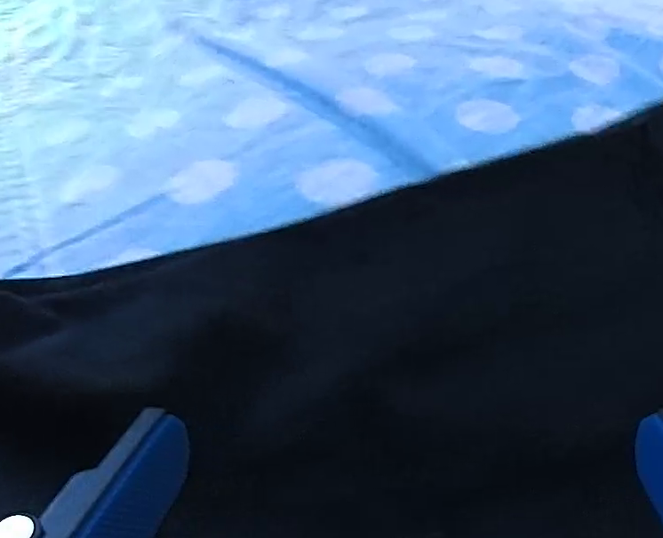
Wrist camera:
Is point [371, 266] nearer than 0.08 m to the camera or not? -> No.
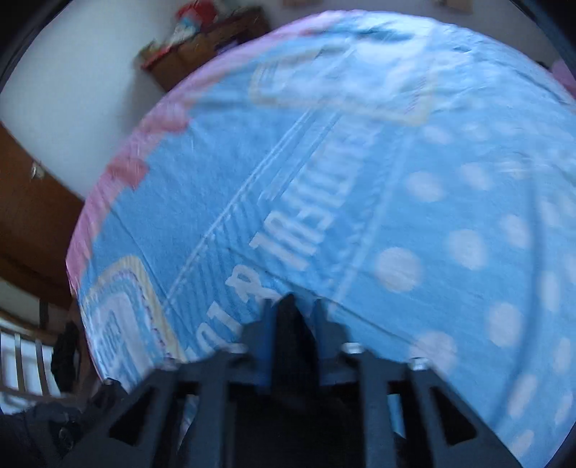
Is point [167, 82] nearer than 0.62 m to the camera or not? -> No.
